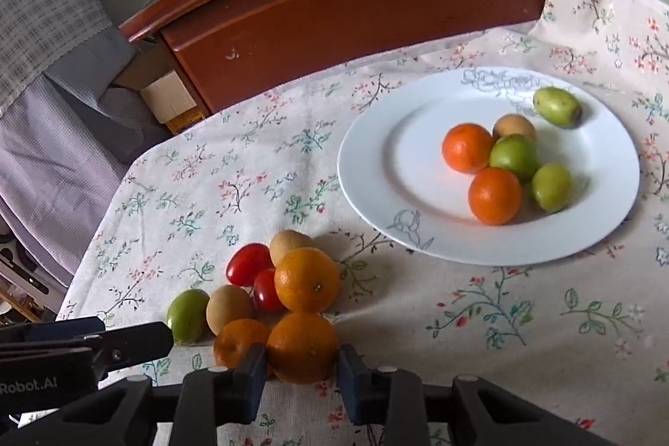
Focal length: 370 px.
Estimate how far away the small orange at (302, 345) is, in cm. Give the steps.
Real span ≈ 2.8 cm
Edges: (302, 312), (302, 384)
Apparent span = 384 - 312 = 72 px
Distance = focal length * real span / apparent span = 370 * 2.8 / 72 = 14.4 cm
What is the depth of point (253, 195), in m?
0.28
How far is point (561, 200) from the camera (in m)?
0.15
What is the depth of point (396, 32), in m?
0.31
